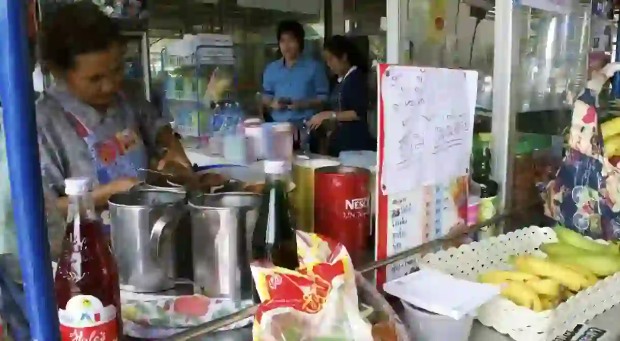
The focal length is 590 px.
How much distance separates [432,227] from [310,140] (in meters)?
0.99

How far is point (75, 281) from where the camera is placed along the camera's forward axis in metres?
0.64

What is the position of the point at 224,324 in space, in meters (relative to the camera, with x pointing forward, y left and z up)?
(0.71, 0.10, -0.19)

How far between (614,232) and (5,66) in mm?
1145

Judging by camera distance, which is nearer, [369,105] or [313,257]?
[313,257]

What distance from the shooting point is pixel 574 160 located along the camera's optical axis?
4.10 ft

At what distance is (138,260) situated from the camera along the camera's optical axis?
29.7 inches

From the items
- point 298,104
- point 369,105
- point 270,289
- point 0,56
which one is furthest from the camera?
point 298,104

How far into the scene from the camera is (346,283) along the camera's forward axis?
0.68m

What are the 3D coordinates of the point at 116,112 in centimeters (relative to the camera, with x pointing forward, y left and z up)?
(141, 46, 14)

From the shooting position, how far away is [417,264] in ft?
3.22

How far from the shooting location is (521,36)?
52.9 inches

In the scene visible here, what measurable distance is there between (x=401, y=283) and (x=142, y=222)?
0.38m

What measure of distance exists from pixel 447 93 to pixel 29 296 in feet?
2.44

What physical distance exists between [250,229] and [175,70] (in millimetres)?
1819

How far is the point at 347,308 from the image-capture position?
66 cm

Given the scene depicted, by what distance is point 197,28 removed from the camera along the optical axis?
8.29 feet

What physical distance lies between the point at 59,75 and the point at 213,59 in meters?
1.38

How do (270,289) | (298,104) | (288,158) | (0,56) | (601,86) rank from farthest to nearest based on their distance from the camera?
(298,104)
(601,86)
(288,158)
(270,289)
(0,56)

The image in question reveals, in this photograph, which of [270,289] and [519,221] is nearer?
[270,289]

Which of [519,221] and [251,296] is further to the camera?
[519,221]

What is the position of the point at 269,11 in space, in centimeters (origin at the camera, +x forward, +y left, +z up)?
(293, 20, 79)

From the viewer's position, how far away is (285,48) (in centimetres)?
271
